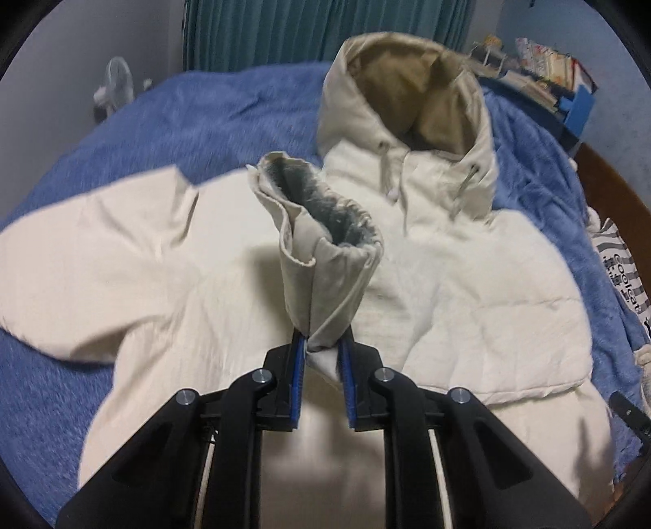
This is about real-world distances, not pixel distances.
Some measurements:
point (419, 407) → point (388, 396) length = 1 cm
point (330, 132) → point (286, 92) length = 32 cm
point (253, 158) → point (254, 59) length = 196 cm
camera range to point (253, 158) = 33 cm
